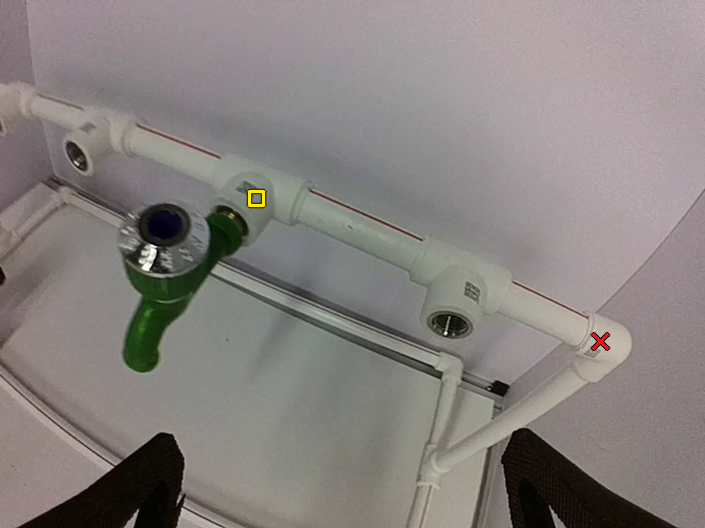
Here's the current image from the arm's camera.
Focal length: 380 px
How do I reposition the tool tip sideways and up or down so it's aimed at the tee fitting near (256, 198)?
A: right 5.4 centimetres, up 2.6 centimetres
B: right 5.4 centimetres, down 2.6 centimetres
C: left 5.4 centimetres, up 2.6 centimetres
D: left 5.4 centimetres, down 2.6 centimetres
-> C
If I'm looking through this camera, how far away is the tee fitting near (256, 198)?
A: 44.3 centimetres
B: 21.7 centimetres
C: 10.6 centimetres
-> B
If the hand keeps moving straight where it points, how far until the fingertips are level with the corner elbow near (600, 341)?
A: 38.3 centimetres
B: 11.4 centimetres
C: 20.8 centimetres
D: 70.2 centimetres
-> B
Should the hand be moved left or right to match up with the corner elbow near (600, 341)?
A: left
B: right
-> B
